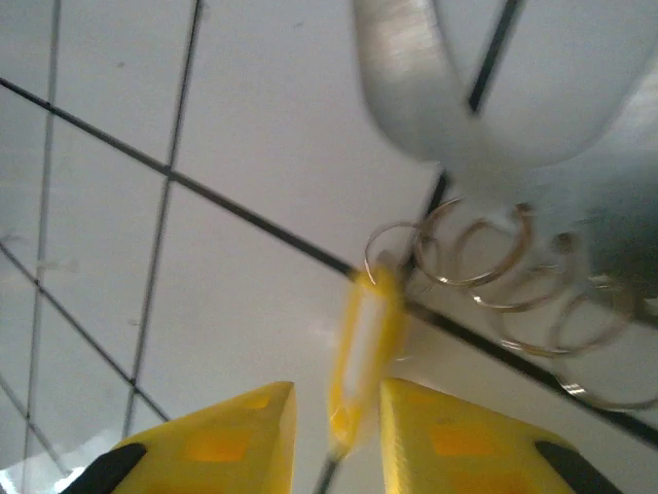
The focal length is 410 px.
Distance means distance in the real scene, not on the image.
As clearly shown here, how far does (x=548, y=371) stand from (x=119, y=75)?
18.1 cm

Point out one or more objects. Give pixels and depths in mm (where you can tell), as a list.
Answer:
- blurred yellow tag (362, 345): 113 mm
- white band (411, 93)

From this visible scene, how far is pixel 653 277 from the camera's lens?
75 mm

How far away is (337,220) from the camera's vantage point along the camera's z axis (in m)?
0.113

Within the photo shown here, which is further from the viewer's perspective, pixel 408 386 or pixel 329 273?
pixel 329 273

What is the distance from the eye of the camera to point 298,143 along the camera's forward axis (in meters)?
0.117

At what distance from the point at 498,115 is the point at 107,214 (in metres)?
0.165

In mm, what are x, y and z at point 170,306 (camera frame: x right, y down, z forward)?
(-63, 22, 161)

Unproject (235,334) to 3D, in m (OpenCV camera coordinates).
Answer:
(-0.032, 0.029, 0.142)

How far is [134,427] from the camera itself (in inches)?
7.43

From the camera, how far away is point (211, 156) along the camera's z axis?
13.9 centimetres

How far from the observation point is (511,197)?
0.286 feet

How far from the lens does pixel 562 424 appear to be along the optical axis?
0.086m

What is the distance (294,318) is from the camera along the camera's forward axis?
4.94 inches

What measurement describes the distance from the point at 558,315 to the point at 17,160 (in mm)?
274

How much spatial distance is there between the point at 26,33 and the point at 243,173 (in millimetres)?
169

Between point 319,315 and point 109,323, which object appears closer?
point 319,315

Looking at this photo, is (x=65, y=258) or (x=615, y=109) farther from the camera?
(x=65, y=258)
